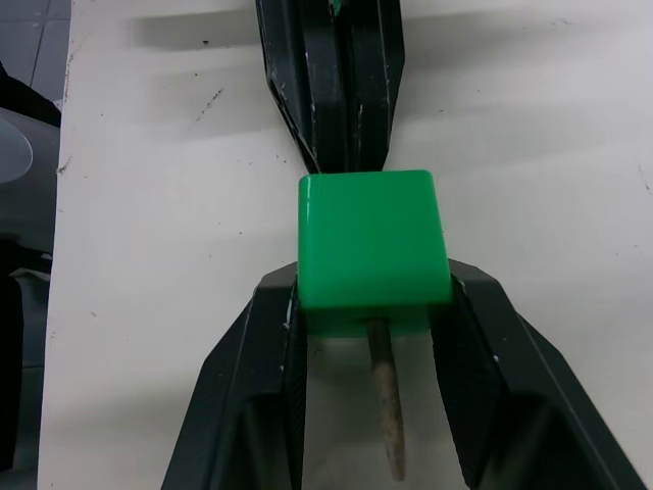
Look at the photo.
Q: Quick one: depth of the spot at pixel [52, 398]? No need to be exact. Say it as you would aloud.
A: nine centimetres
Q: the depth at the spot at pixel [519, 35]? No need to be exact. Say it as you would aloud.
A: thirteen centimetres
Q: How far away from the viewer does the spot at pixel [99, 371] sit? No need to be exact. Say it as you would aloud.
A: nine centimetres
Q: What's the depth of the spot at pixel [553, 160] in this frame? No need to be exact. Say it as you would aloud.
A: twelve centimetres
